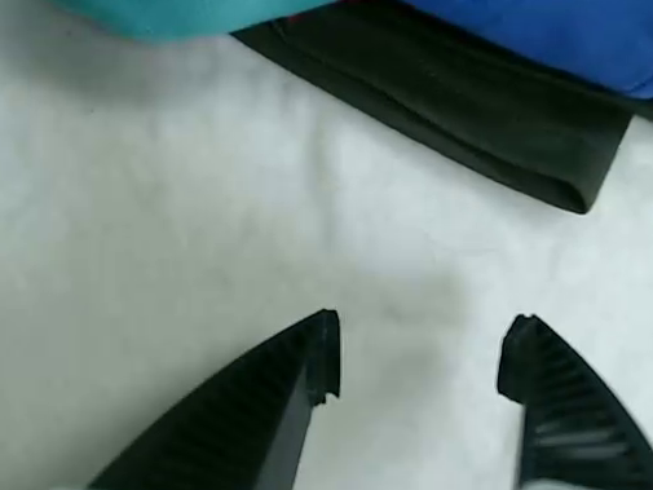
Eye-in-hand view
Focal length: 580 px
What is the depth value of the black shirt near [489, 111] in cm?
16.4

Would you say pixel [235, 427] sits under 17 centimeters away from the camera?
Yes.

Pixel [230, 78] to the black shirt near [489, 111], how far in cm?
7.3

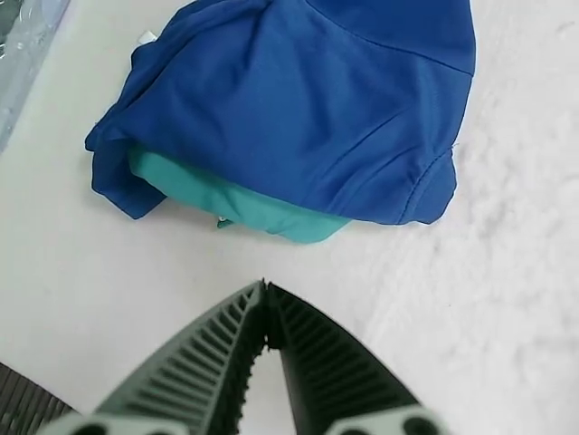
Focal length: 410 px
What is the depth value of the teal shirt near [244, 204] in cm?
26.9

Would you say pixel [474, 380] sits under 58 centimeters away from the camera?
Yes.

Pixel [109, 232] to the teal shirt near [244, 204], how far in cm?
13.5

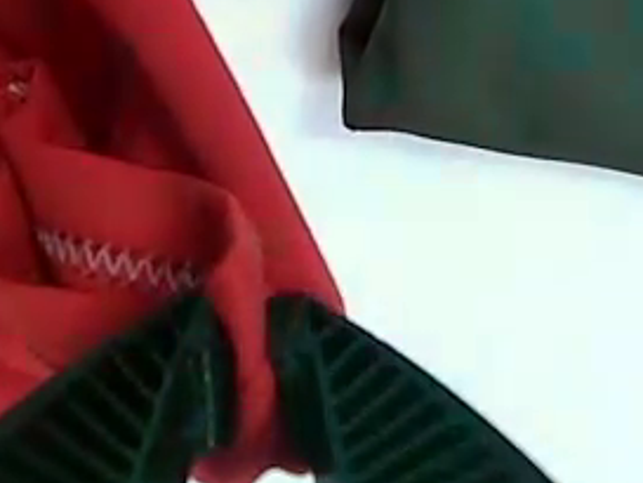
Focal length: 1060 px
What is the depth value of pixel [347, 422] in cm?
11.2

Would you say pixel [173, 192] sits under 7.5 centimeters away from the camera?
No.

Pixel [500, 349] to pixel [347, 422], how far in cm?
11.7

